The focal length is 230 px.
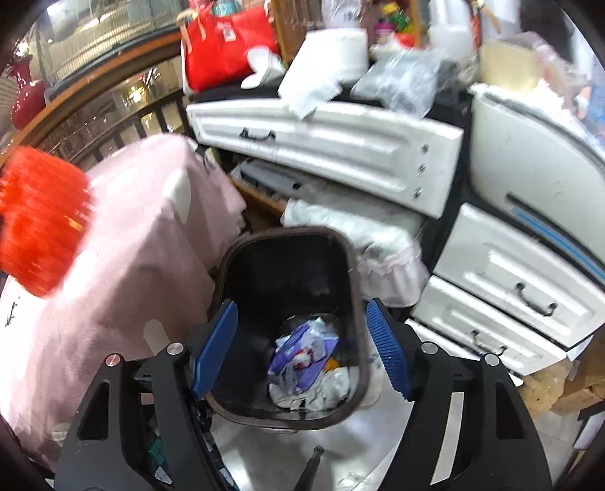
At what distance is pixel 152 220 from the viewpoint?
0.19 metres

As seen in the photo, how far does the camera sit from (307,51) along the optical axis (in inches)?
10.90

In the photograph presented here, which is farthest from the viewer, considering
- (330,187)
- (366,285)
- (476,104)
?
(330,187)

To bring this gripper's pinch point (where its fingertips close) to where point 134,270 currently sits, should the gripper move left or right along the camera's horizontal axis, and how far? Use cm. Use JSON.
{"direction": "left", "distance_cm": 14.2}

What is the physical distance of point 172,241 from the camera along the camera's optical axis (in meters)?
0.21

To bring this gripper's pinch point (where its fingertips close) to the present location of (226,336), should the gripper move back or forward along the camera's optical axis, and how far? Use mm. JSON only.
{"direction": "back", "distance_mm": 36}

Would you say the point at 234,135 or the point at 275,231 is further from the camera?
the point at 234,135

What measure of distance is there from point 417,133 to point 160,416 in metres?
0.34

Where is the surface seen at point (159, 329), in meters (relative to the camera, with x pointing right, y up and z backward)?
(-0.143, -0.084, -0.188)

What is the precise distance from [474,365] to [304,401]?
1.418ft

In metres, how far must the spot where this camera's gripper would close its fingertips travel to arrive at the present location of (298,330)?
0.40

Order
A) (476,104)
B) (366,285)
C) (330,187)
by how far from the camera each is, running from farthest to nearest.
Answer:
(330,187) > (366,285) > (476,104)

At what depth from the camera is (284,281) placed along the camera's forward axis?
0.48 m

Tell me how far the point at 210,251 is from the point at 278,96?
0.31 m

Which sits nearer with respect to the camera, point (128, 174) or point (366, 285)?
point (128, 174)

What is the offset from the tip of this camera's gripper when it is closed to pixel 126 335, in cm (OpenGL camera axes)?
(-14.5, -3.7, -0.9)

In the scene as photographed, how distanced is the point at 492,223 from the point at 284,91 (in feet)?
1.27

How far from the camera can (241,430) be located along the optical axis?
561mm

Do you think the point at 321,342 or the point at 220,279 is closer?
the point at 220,279

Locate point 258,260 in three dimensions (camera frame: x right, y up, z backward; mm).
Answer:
(-83, -28, -418)

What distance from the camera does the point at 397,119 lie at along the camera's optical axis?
0.26 m

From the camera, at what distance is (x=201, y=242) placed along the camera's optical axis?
0.957ft

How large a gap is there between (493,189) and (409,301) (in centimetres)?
31.0

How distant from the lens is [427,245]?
402mm

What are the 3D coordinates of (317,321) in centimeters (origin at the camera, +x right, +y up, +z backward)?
(3.3, -17.8, -52.4)

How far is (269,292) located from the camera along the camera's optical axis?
0.49m

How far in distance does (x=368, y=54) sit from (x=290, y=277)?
0.45 metres
